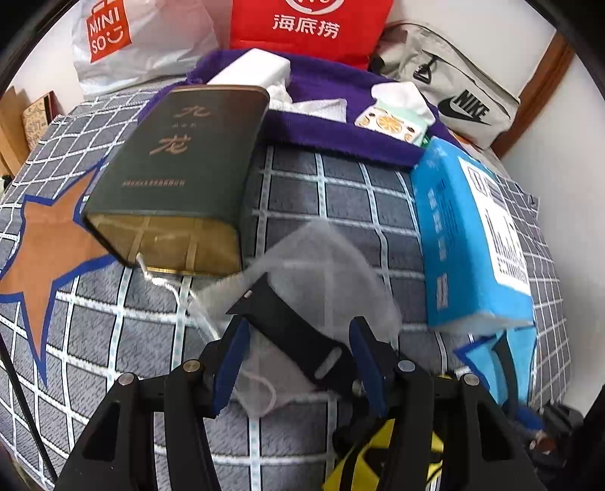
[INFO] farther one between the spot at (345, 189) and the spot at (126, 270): the spot at (345, 189)
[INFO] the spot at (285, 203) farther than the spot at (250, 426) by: 64 millimeters
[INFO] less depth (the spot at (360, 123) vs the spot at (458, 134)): the spot at (360, 123)
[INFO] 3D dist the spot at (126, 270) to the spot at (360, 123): 251 millimeters
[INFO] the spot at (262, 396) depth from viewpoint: 106 millimeters
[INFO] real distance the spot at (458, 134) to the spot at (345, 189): 374 millimeters
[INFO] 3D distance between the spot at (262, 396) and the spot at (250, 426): 19 millimeters
